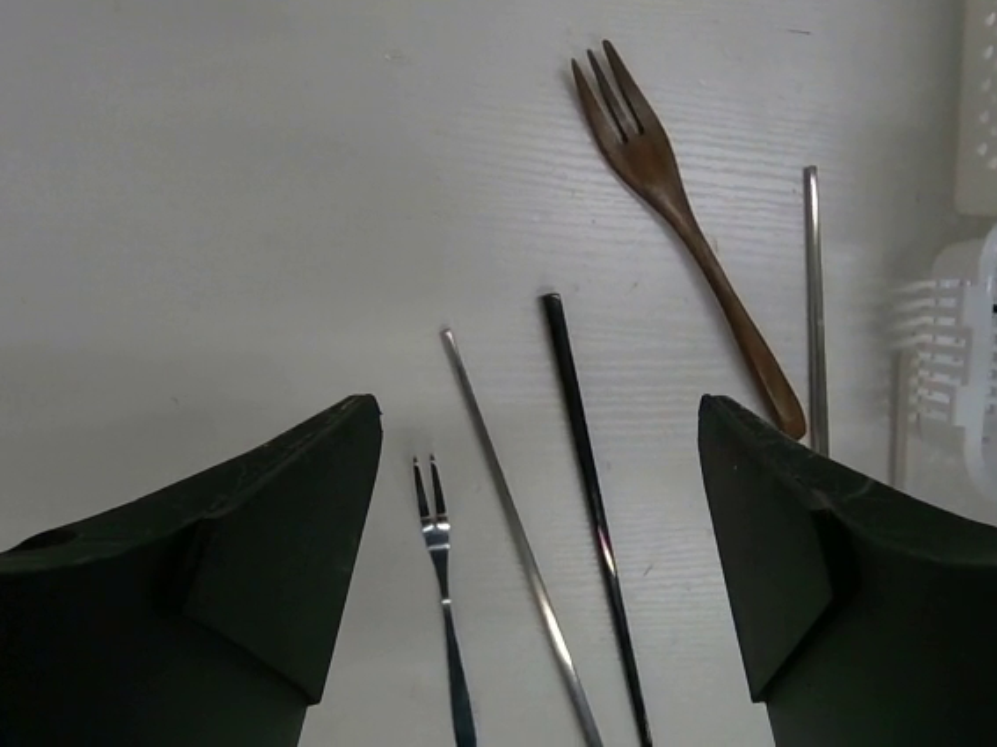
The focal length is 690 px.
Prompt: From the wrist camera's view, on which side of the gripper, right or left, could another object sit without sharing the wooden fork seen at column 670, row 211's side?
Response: left

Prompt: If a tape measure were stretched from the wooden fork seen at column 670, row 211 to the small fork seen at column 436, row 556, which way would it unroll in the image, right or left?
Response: left

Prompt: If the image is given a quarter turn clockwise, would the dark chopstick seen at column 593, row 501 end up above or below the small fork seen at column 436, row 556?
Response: below

